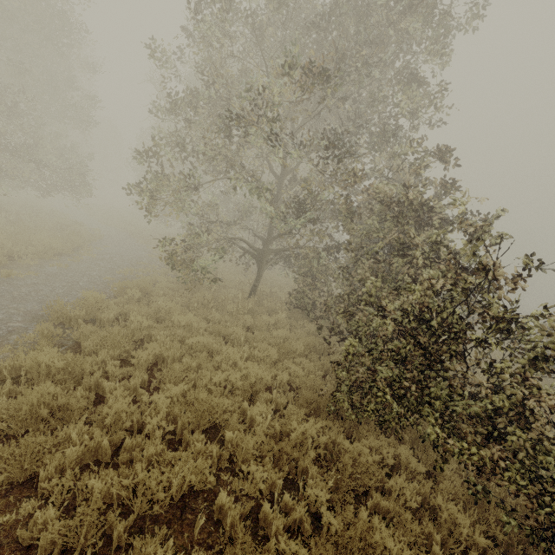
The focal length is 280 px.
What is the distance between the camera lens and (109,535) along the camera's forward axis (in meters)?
3.03

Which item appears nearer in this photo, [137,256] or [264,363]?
[264,363]

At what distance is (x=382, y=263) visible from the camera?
7.18 meters

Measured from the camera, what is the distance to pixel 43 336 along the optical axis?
6.14 m

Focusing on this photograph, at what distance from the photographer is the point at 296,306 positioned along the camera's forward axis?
37.6 feet

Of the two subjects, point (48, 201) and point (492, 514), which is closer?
point (492, 514)

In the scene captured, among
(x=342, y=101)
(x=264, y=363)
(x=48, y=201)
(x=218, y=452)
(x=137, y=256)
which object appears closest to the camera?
(x=218, y=452)

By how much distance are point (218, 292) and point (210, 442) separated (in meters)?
7.64

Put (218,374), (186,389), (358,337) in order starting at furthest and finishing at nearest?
(358,337), (218,374), (186,389)

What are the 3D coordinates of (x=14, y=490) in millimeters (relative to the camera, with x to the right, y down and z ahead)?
(-3038, 2457, 3203)

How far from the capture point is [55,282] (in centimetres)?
912

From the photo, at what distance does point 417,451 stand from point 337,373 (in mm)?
2578

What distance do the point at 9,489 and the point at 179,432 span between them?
1977 mm

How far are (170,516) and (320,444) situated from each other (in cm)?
247

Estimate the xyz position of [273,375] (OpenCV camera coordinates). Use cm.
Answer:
(-9, 238, 670)

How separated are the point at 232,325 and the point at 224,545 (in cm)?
590

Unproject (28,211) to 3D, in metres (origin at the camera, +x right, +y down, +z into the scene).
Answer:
(-14.28, -3.80, 15.89)

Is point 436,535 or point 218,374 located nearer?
point 436,535

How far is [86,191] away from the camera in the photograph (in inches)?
711

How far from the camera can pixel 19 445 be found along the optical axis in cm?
345

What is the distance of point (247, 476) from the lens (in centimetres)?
412

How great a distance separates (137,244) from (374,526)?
763 inches

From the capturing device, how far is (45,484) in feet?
10.1
